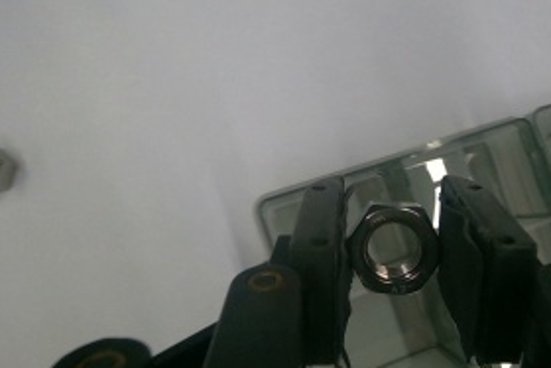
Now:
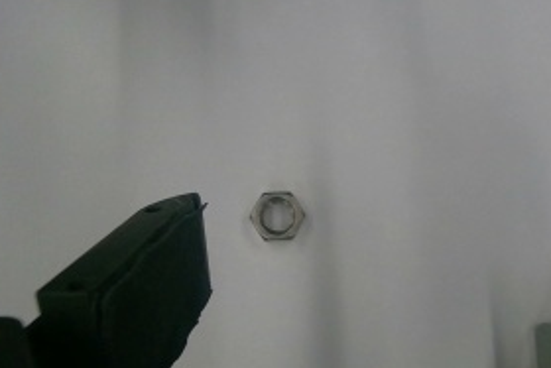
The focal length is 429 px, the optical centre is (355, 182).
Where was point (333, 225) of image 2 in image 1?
[48, 165]
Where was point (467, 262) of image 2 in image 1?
[190, 169]
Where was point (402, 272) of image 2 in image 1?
[127, 192]
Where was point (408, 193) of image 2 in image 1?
[118, 119]
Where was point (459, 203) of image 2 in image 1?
[171, 117]
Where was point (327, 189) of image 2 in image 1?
[35, 134]
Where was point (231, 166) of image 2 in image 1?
out of view
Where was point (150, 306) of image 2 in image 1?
on the gripper
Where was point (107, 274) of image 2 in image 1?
on the gripper
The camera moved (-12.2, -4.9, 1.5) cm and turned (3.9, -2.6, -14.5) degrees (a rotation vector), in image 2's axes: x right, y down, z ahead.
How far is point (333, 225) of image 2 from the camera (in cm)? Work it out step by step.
Same point in image 1: (48, 165)
Lens distortion: small
Corrected for the turn = (48, 165) rotated by (-3.9, 2.6, 14.5) degrees = (88, 123)
Shift in x = 88 - 333 = -245 px
Pixels from centre = 88 - 355 = -267 px
Depth = (focal length · move right - pixels from centre · move ahead) / shift = (429 · (-12.2) - (-267) · 1.5) / (-245) = (-5233.8 - (-400.5)) / (-245) = -4833.3 / (-245) = 19.7 cm
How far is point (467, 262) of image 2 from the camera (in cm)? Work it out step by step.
Same point in image 1: (190, 169)
Lens distortion: small
Corrected for the turn = (190, 169) rotated by (-3.9, 2.6, 14.5) degrees = (217, 160)
Shift in x = 217 - 467 = -250 px
Pixels from centre = 217 - 355 = -138 px
Depth = (focal length · move right - pixels from centre · move ahead) / shift = (429 · (-12.2) - (-138) · 1.5) / (-250) = (-5233.8 - (-207)) / (-250) = -5026.8 / (-250) = 20.1 cm
